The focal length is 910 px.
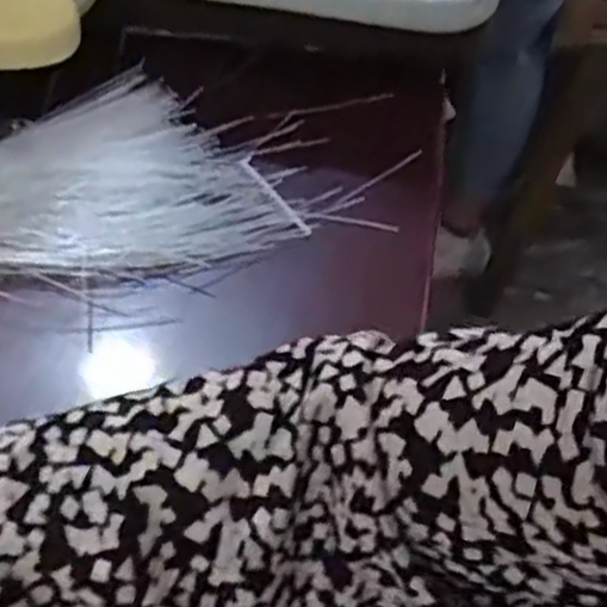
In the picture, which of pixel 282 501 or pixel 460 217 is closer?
pixel 282 501

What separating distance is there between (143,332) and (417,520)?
24.6cm

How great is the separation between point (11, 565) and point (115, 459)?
1.90 inches

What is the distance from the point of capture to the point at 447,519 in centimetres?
29.6

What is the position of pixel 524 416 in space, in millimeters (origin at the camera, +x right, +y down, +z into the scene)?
(64, 33, 274)

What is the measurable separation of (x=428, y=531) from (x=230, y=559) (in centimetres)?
6.8

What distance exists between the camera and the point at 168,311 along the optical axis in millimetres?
516

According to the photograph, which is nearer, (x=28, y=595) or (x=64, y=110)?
(x=28, y=595)

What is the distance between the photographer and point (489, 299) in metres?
1.649

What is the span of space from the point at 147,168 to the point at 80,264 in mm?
84

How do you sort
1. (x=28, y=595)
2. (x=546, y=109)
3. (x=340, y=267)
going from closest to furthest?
(x=28, y=595) < (x=340, y=267) < (x=546, y=109)

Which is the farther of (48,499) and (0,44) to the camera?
(0,44)

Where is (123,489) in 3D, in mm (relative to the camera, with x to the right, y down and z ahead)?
(-62, 64, 311)

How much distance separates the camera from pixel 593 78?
1.371 metres

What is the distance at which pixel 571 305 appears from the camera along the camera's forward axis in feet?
5.709

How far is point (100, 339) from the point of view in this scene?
500 mm

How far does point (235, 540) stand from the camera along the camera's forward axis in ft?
1.026

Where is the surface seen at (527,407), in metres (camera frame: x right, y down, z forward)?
(0.066, 0.031, 0.277)

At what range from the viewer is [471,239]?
1595mm

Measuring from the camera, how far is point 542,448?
269mm

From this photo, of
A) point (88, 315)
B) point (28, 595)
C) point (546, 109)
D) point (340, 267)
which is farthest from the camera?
point (546, 109)

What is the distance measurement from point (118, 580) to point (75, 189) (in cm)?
30.4

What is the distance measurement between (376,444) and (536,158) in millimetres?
1411
